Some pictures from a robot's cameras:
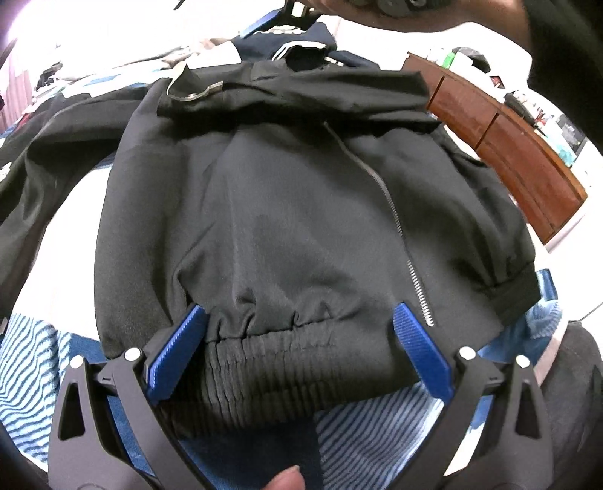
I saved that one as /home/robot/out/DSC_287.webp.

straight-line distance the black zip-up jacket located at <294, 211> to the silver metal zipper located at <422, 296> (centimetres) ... 11.1
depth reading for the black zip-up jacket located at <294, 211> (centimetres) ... 15.4
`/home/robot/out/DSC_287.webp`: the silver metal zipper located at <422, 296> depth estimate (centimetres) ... 15.2
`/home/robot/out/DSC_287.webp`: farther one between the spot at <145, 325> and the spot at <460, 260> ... spot at <460, 260>
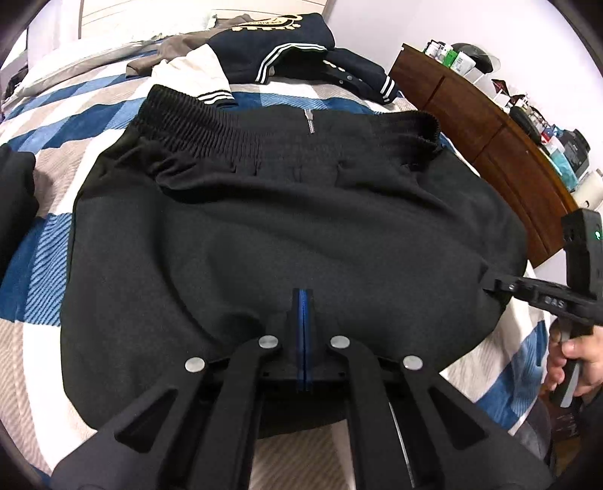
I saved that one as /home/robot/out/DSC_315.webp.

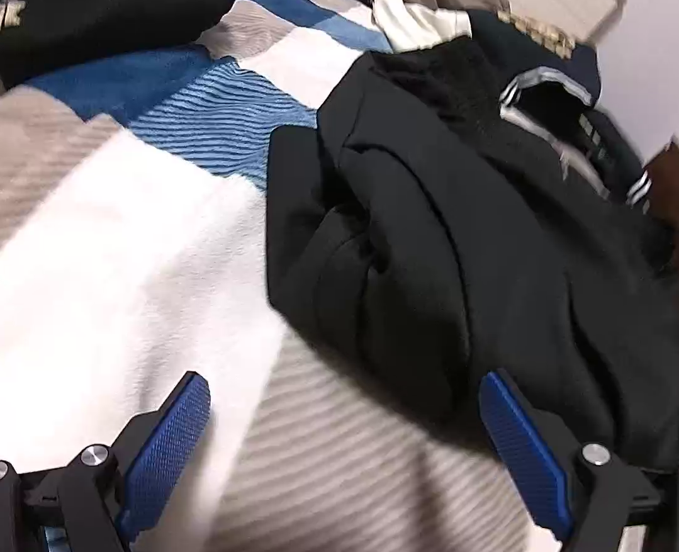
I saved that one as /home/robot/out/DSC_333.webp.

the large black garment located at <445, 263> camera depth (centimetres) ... 12.9
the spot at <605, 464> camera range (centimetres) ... 6.2
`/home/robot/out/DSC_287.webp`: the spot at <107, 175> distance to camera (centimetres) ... 17.4
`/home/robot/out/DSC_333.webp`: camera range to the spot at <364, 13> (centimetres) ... 52.8
